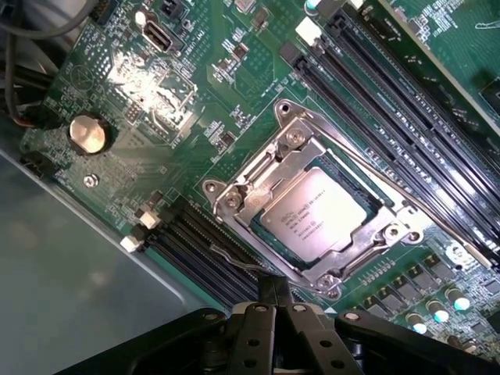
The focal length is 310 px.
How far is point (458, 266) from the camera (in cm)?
16.5
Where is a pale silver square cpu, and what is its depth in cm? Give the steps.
Pixel: (317, 218)
Endpoints: (285, 189), (343, 247)
Size in pixels = √((343 − 285)² + (247 − 189)²) = 82 px
Real size ≈ 4.4 cm
Distance from the camera = focal length × real size / size in pixels = 310 × 4.4 / 82 = 16.6 cm
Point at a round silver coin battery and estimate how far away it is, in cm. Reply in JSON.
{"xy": [87, 133], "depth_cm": 16.0}
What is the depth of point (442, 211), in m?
0.153
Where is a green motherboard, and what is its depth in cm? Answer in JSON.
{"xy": [179, 94], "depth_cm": 15.2}
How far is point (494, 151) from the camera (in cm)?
12.8
